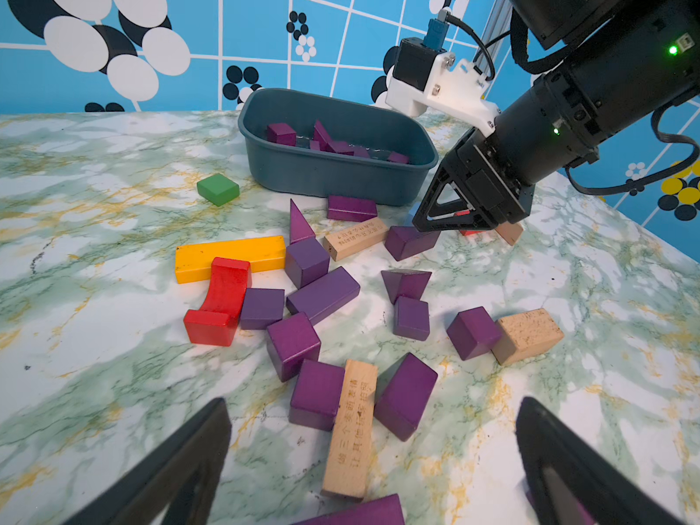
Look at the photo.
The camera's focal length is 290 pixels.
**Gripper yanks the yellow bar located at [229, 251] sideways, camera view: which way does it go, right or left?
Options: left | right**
right

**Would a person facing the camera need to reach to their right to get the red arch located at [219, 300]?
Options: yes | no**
yes

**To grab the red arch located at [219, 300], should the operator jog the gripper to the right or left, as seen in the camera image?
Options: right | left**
left

